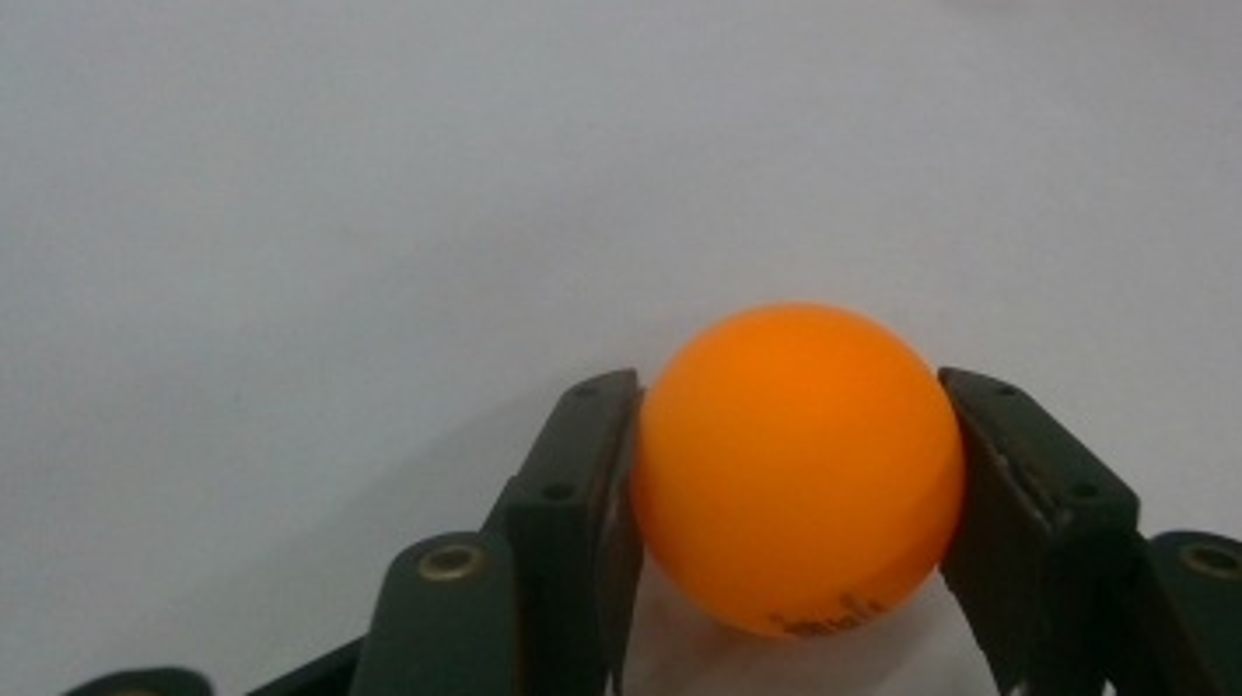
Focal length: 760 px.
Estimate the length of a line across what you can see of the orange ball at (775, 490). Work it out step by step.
Actual size ~ 3.6 cm
Edges: (680, 585), (913, 353)
Size in the image = sqrt((913 - 680)**2 + (585 - 353)**2) = 329 px
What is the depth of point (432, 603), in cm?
6.2
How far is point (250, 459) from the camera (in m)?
0.113
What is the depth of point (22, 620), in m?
0.098
